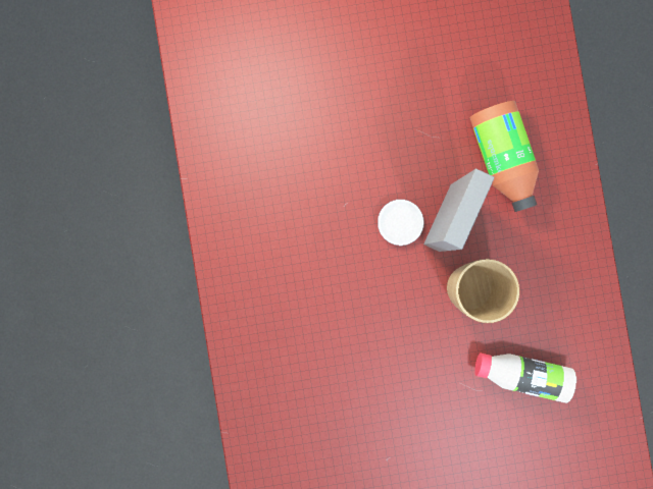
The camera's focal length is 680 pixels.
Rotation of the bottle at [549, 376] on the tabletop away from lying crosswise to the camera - 13 degrees
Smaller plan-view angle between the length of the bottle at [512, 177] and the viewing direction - 19 degrees
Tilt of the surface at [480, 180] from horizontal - 0 degrees
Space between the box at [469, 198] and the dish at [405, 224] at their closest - 1.1 centimetres
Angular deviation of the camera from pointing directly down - 2 degrees
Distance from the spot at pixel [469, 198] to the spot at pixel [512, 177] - 12.7 centimetres
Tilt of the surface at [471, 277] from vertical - 90 degrees
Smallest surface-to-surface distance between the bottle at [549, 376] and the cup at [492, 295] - 5.1 centimetres
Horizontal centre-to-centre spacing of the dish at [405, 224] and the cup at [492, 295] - 12.8 centimetres
